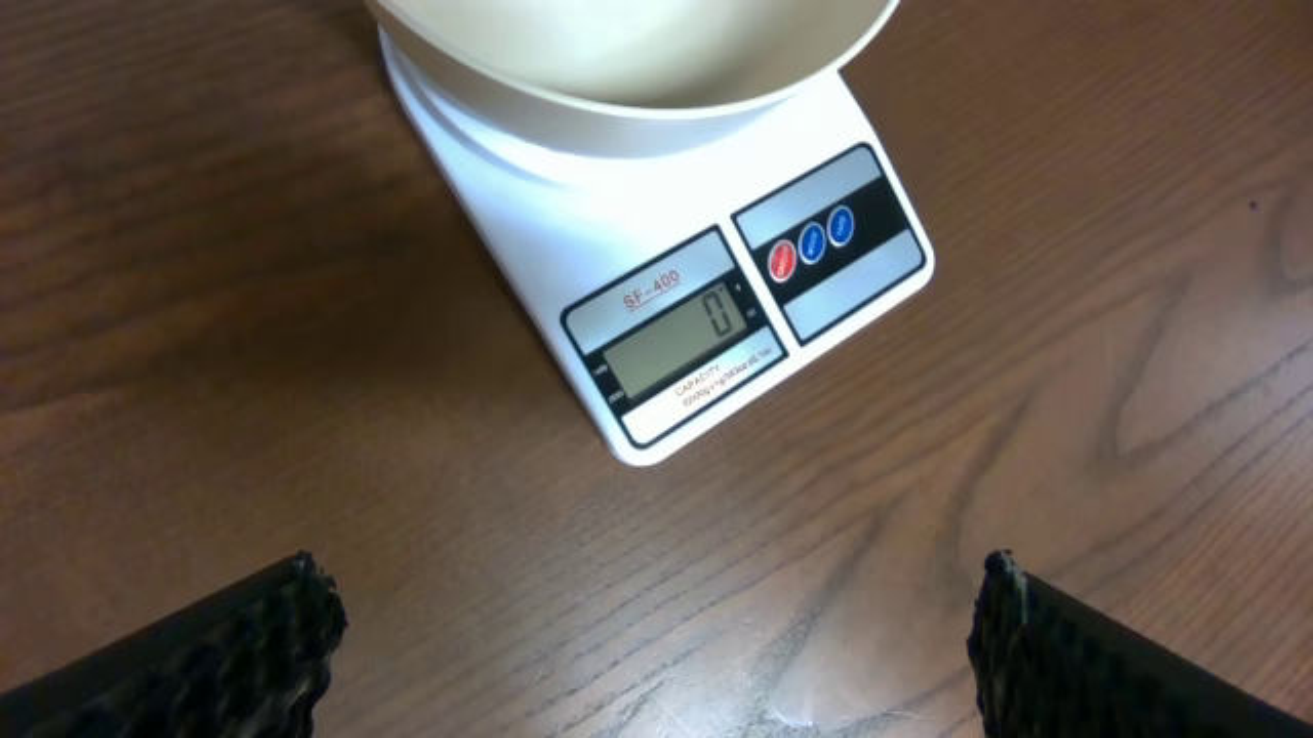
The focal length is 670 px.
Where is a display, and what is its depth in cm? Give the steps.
Pixel: (704, 320)
Edge pixels: (616, 375), (734, 305)
Apparent size = sqrt((734 - 616)^2 + (375 - 305)^2) = 137 px
Physical size ≈ 5.0 cm
Depth = focal length * physical size / apparent size = 670 * 5.0 / 137 = 24.5 cm
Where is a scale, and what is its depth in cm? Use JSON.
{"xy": [700, 263], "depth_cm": 23.7}
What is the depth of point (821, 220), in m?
0.250
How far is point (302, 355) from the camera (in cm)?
22.1
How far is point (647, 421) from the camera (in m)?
0.230
